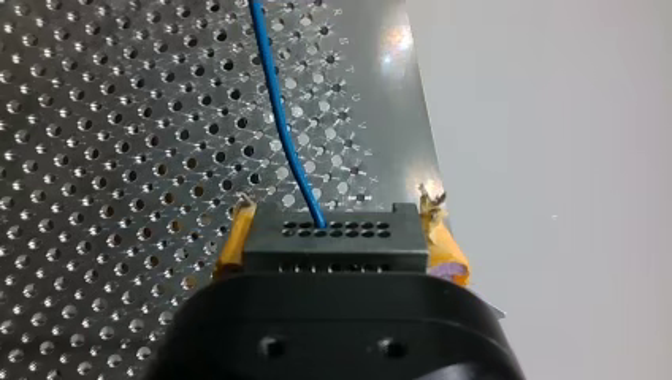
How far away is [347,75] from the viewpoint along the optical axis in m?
0.353

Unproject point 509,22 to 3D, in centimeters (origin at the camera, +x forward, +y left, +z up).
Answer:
(37.6, -13.5, 14.2)

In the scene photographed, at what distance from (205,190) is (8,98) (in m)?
0.145

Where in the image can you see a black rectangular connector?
(330,238)

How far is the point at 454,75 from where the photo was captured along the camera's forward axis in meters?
0.373

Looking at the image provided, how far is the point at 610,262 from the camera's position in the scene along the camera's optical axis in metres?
0.400

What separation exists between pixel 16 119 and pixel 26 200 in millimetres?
56

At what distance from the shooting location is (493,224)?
38.3 cm

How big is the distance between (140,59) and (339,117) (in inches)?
5.77

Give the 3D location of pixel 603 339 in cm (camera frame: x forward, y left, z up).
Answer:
(40.5, -22.4, -11.5)

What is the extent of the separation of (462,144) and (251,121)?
16.4 centimetres

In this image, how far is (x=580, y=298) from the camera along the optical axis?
39.8 centimetres

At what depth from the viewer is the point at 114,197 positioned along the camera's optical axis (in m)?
0.338

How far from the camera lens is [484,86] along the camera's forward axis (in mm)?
376

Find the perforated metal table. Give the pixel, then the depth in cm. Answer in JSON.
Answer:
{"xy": [119, 119], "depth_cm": 33.9}

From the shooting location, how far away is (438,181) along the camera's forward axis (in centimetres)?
36.6

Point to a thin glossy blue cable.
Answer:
(276, 102)
